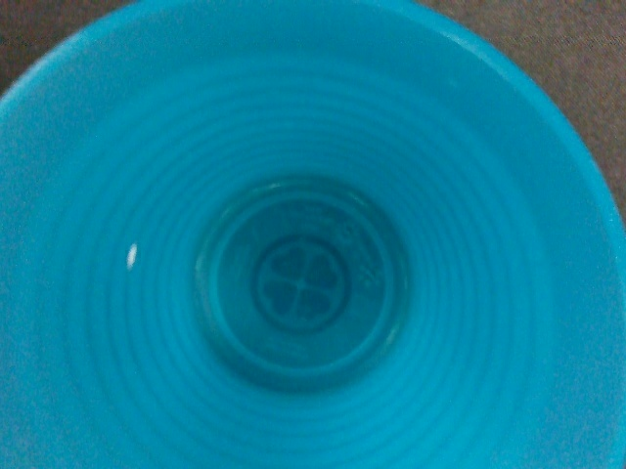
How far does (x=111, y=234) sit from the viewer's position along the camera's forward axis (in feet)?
0.319

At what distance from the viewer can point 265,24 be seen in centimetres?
6.8

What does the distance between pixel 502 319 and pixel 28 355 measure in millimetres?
66

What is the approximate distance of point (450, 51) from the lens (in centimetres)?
6.3

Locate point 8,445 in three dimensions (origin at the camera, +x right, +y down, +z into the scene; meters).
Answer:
(-0.037, 0.026, 0.073)

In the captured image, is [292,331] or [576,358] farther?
[292,331]

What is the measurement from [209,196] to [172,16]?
68mm

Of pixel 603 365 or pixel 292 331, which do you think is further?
pixel 292 331

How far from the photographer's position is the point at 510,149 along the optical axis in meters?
0.070

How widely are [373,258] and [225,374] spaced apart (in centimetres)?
4.4

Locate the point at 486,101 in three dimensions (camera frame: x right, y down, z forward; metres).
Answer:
(0.019, -0.015, 0.066)

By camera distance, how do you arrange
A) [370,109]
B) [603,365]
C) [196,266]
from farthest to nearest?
[196,266]
[370,109]
[603,365]

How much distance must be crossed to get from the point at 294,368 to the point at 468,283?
0.187 feet

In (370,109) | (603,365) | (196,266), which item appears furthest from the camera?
(196,266)

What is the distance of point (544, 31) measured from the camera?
0.471 ft

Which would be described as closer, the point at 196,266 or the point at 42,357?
the point at 42,357

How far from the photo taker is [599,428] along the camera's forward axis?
64 millimetres

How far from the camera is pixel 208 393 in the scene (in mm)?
124

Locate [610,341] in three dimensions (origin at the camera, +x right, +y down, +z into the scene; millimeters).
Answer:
(31, 11, 64)

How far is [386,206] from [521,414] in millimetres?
63

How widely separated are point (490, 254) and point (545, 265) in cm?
1.5

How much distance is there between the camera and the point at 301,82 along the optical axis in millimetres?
84

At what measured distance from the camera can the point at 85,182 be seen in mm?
83
